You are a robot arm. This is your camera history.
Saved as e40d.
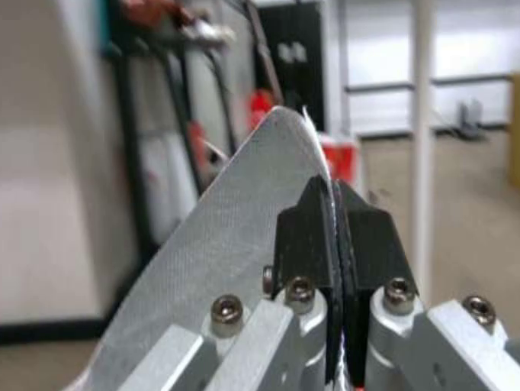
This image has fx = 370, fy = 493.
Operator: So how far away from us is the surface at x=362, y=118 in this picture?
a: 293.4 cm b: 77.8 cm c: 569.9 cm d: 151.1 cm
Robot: a
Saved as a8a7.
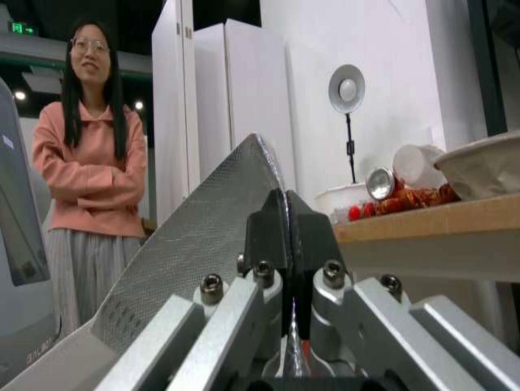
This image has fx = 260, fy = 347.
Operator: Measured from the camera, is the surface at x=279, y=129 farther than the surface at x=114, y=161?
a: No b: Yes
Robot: b
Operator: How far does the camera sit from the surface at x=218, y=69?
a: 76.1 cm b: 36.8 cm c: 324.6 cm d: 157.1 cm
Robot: d
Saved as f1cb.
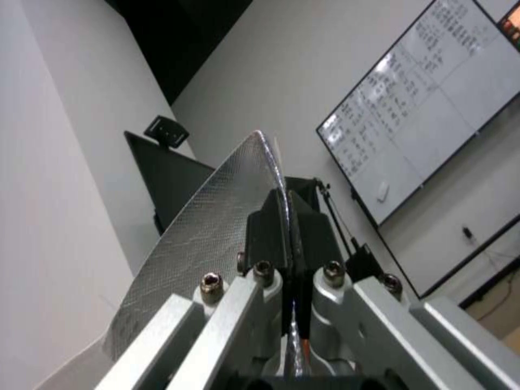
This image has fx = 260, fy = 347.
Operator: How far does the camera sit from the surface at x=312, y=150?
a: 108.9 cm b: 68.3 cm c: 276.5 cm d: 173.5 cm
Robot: c
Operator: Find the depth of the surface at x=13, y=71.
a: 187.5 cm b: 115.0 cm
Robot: b
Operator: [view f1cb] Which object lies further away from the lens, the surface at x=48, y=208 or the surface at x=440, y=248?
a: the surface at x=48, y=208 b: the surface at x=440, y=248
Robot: b
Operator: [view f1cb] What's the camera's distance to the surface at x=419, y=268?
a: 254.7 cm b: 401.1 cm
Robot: a
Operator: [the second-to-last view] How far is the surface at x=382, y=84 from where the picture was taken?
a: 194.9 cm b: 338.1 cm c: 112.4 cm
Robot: c
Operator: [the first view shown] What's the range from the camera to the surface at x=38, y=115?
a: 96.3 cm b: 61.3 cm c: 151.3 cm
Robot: a
